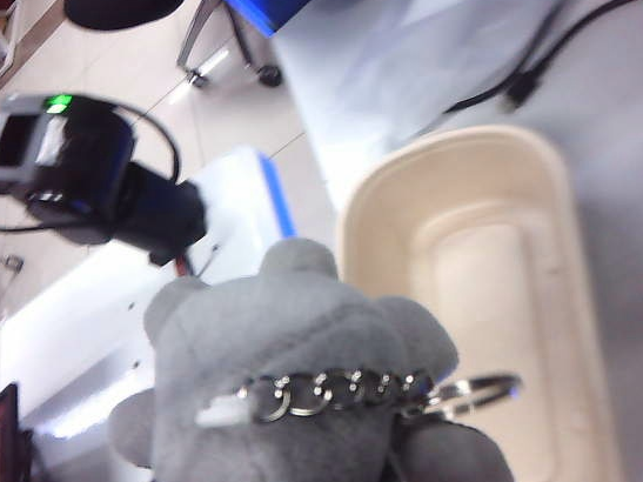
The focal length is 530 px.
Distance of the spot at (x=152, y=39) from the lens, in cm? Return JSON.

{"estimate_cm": 226.7}

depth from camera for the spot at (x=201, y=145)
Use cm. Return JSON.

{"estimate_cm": 179.7}

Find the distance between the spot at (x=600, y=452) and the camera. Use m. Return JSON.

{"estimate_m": 0.183}

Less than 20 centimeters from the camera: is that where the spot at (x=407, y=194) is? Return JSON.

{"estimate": false}

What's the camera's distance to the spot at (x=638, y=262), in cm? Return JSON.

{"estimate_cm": 23.2}

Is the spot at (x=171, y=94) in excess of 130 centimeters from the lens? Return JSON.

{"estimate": true}

